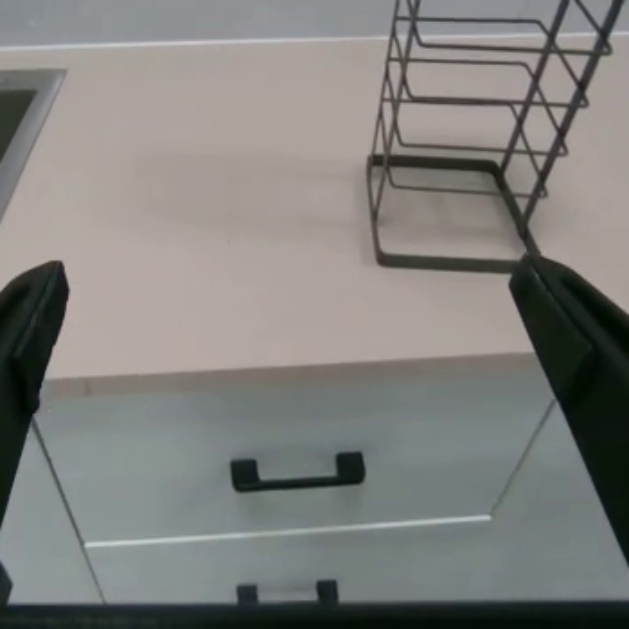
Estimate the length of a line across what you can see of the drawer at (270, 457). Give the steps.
Real size ≈ 34.3 cm
Edge pixels: (58, 472), (529, 439)
Apparent size = √((529 − 58)² + (472 − 439)²) = 472 px
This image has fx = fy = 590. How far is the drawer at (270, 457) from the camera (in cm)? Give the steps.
Distance from the camera = focal length × real size / apparent size = 590 × 34.3 / 472 = 42.9 cm
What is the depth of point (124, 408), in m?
0.370
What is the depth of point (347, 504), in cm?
47.6
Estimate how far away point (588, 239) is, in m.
0.440
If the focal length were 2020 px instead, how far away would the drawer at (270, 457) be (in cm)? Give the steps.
Distance from the camera = focal length × real size / apparent size = 2020 × 34.3 / 472 = 146.8 cm
